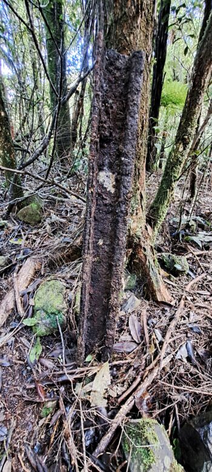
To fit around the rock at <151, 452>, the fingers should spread 6 inches.
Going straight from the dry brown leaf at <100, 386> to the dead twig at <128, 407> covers 4 inches.
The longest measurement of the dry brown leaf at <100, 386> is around 5 inches.
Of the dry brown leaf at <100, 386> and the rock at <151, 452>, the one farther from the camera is the dry brown leaf.
